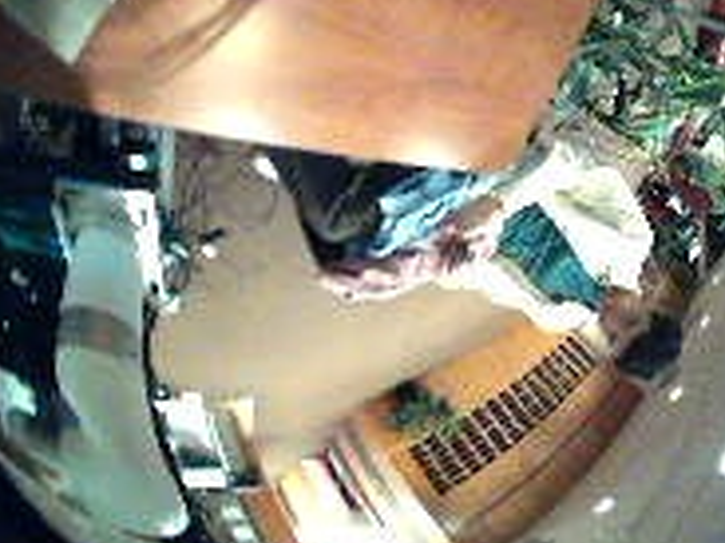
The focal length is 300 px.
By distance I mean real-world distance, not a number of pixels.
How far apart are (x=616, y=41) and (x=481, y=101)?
52.1cm

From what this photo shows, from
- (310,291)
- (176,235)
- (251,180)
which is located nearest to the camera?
(176,235)

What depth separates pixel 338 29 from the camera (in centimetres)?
18.5

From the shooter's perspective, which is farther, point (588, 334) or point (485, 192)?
point (588, 334)

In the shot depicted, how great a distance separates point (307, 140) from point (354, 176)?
0.397 meters

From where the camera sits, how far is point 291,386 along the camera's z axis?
2987 mm

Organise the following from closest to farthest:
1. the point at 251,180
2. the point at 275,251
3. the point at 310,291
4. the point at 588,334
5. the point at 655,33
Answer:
1. the point at 655,33
2. the point at 251,180
3. the point at 275,251
4. the point at 310,291
5. the point at 588,334

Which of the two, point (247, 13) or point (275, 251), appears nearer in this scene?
point (247, 13)

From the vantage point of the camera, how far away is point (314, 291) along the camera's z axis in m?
1.893

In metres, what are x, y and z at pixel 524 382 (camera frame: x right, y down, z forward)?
(2.460, 2.009, 4.626)

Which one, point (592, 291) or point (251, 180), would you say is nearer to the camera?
point (592, 291)

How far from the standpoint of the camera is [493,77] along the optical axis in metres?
0.268

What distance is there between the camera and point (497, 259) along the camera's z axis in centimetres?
88.2

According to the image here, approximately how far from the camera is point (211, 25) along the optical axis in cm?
15.7

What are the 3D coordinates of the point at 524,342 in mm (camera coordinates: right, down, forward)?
(2617, 1393, 4841)

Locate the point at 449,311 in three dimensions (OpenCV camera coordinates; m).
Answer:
(0.874, 0.442, 3.155)

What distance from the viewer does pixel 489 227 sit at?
673 mm

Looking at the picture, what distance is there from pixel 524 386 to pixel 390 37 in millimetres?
5532

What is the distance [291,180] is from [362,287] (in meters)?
0.303

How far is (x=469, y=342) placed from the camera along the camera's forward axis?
15.066ft

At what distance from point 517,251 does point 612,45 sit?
61.7cm

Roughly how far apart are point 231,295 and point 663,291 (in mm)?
6781

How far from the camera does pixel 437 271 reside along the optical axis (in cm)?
70.3
